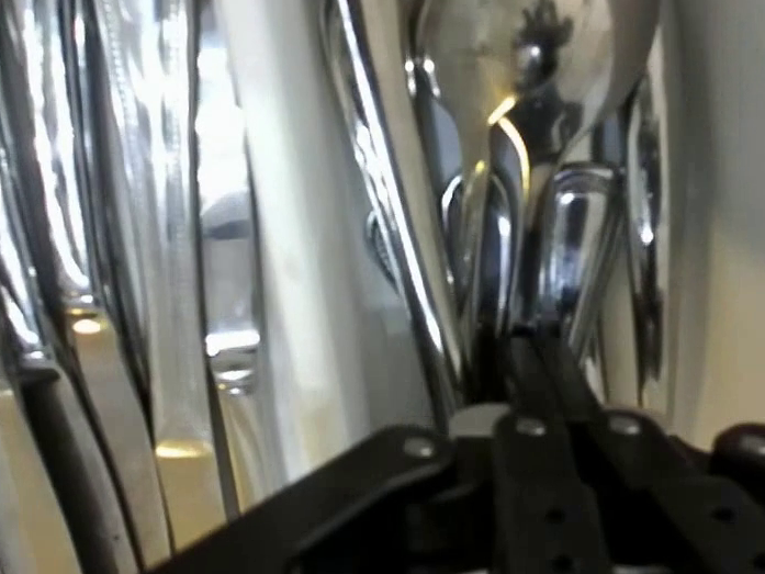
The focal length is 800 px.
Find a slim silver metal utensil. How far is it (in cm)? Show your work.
Pixel: (438, 349)
Opposite edges: (369, 179), (428, 168)
Size in pixels = √((428 - 369)² + (179 - 168)²) = 60 px
Real size ≈ 1.2 cm
Depth = focal length · real size / size in pixels = 800 · 1.2 / 60 = 16.0 cm
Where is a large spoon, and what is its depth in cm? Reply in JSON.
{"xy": [541, 6], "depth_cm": 15.6}
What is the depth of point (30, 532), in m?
0.17
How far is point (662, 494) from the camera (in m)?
0.10
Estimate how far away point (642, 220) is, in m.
0.17
